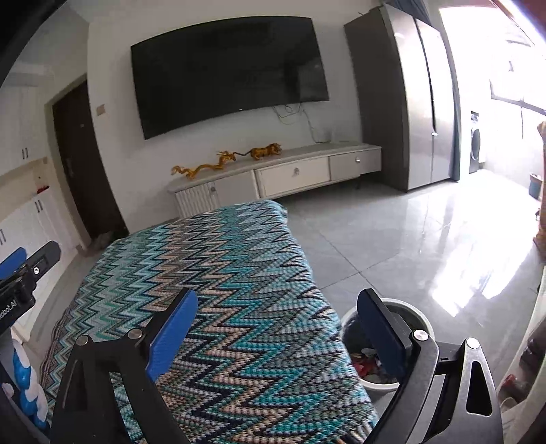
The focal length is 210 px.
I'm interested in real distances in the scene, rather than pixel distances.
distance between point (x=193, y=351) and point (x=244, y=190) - 134 centimeters
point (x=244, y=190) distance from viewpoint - 148 centimeters
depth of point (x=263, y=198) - 156 centimeters
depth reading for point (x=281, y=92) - 143 centimeters
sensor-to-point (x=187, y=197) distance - 137 centimeters
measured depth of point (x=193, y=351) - 22 centimeters
